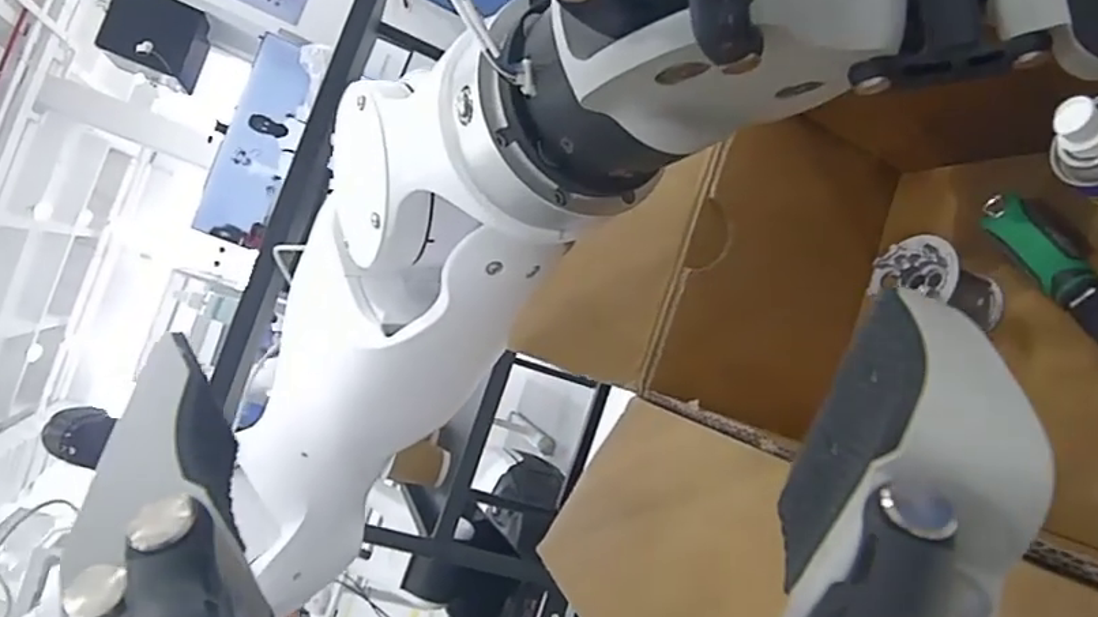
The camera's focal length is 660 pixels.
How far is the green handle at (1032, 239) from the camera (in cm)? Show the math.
Actual span ≈ 7.3 cm
Edge pixels: (994, 198), (1081, 290)
Span in pixels = √((1081 - 994)² + (290 - 198)²) = 127 px
Depth = focal length × actual span / span in pixels = 660 × 7.3 / 127 = 37.9 cm
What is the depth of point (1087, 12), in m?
0.13
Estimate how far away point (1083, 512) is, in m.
0.31
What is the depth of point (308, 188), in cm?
84.8
